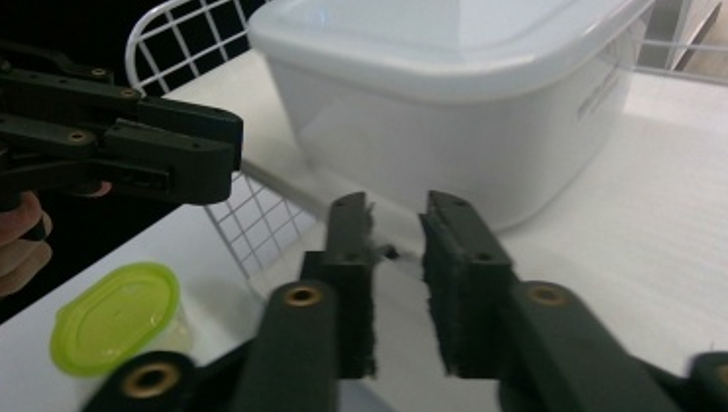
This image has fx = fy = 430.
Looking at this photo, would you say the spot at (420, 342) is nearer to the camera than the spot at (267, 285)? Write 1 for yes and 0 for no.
1
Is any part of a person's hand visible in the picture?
Yes, some fingers can be seen at the left edge.
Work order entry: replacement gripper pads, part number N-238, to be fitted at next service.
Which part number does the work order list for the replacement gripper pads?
N-238
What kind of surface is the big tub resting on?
It is resting on a flat, pale shelf-like surface.
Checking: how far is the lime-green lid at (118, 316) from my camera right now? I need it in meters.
0.343 metres
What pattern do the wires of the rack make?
The white wires cross to form a grid.
